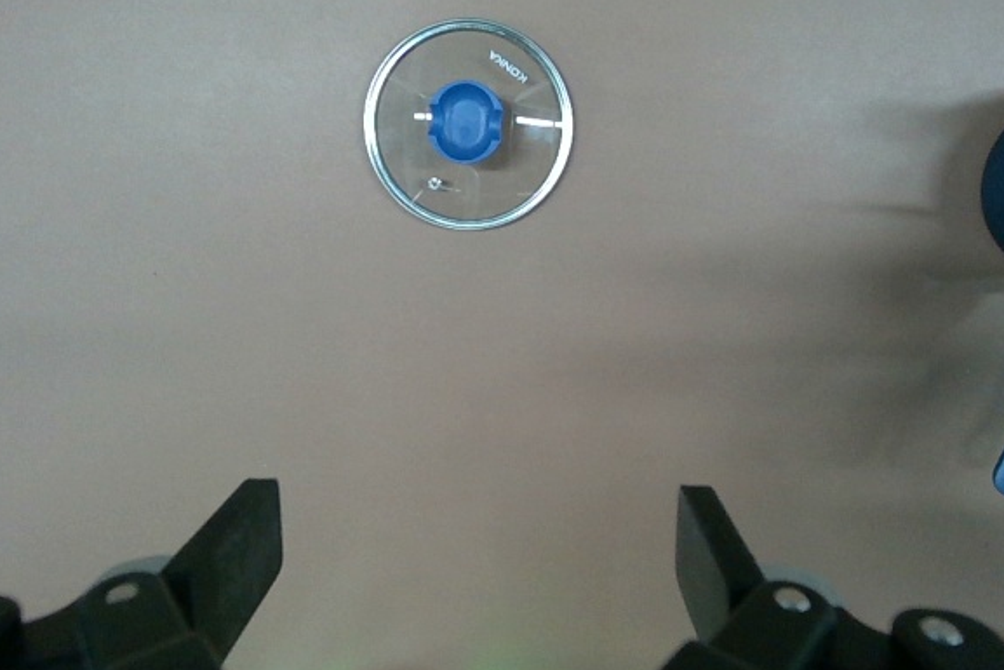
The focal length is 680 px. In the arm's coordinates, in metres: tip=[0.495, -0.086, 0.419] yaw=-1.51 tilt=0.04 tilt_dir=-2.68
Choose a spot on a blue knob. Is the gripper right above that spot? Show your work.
Blue knob: pixel (465, 131)
Where the gripper would land: (504, 282)
Offset right in the picture ≈ -0.026 m
Offset up in the picture ≈ 0.124 m
Picture right, in the arm's axes = (cos(yaw), sin(yaw)) = (cos(-1.51), sin(-1.51)) = (0.061, -0.998)
Picture up, in the arm's axes = (-sin(yaw), cos(yaw)) = (0.998, 0.061)
Move = offset right × picture right + offset up × picture up = -0.026 × (0.061, -0.998) + 0.124 × (0.998, 0.061) = (0.122, 0.034) m
Target = tip + move = (0.495, -0.086) + (0.122, 0.034) = (0.617, -0.052) m
Length of the move = √(0.122² + 0.034²) = 0.127 m
Lined up (within 0.02 m)? 0.127 ≥ 0.02, so no
